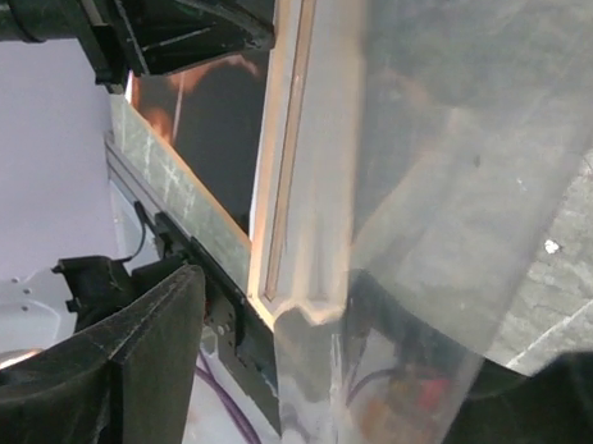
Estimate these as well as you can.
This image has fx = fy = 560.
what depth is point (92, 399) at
71 millimeters.
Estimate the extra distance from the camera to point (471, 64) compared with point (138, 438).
Close to 160 millimeters.
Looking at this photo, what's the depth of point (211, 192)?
I'd estimate 527 millimeters.
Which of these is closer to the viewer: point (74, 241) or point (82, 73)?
That would be point (82, 73).
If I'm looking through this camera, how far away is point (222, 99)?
Around 461 millimeters.
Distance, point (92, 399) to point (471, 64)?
approx 231 millimeters
